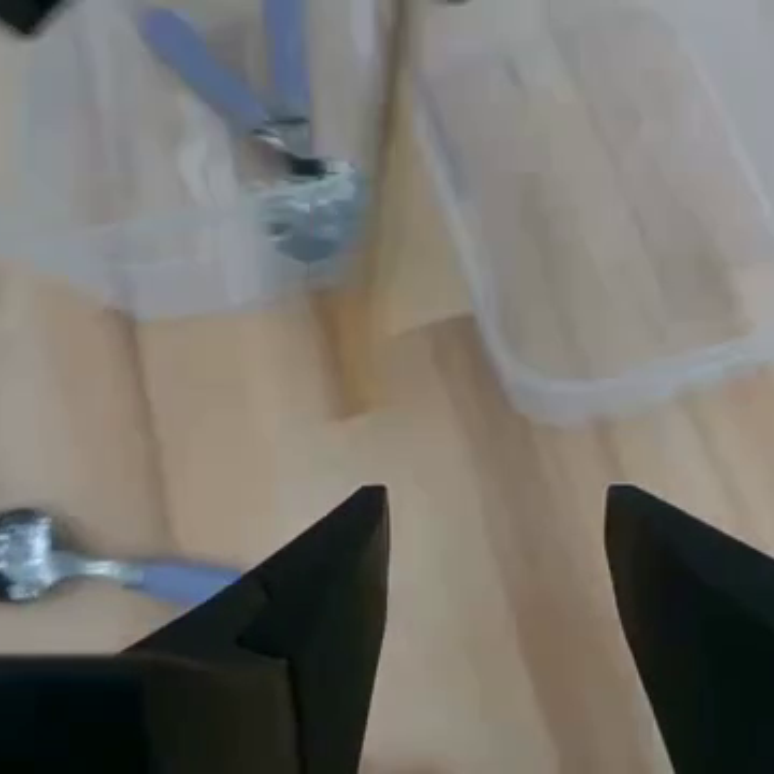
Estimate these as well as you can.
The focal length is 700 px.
Input: Quick one: tapping the lilac handle at [181, 583] to move it farther from the silver spoon at [20, 557]. right or left side, as seen in the image?
Output: Left.
Input: Looking through the camera, which side of the lilac handle at [181, 583] does the silver spoon at [20, 557] not sit on, left or right?
Output: Right.
